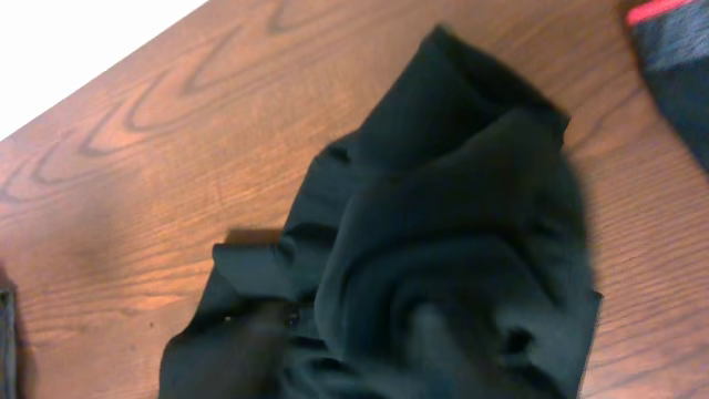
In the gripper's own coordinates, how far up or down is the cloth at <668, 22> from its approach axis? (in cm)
You'd move 7.9 cm up.
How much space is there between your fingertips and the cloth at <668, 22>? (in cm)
About 30.0 cm from the cloth at <668, 22>.
